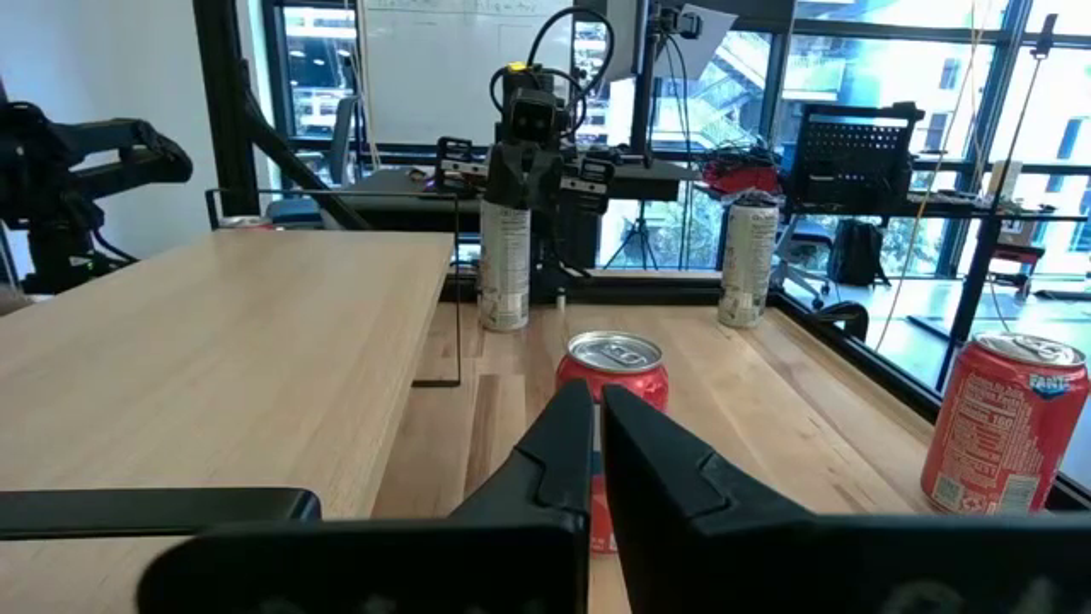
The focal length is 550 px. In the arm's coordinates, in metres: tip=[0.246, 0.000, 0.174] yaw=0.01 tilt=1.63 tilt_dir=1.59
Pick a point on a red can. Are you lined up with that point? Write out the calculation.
Red can: at (1016, 389)
Going straight down, the gripper lands at: (593, 579)
Error right in the image ≈ 0.267 m
Error up in the image ≈ 0.198 m
Image right, in the arm's axes = (cos(yaw), sin(yaw)) = (cos(0.01), sin(0.01)) = (1.000, 0.010)
Image up, in the arm's axes = (-sin(yaw), cos(yaw)) = (-0.010, 1.000)
Move = error right * image right + error up * image up = 0.267 * (1.000, 0.010) + 0.198 * (-0.010, 1.000) = (0.265, 0.201) m
Target = tip + move = (0.246, 0.000) + (0.265, 0.201) = (0.511, 0.201) m
Length of the move = sqrt(0.265^2 + 0.201^2) = 0.333 m
Lined up (within 0.02 m)? 0.333 >= 0.02, so no
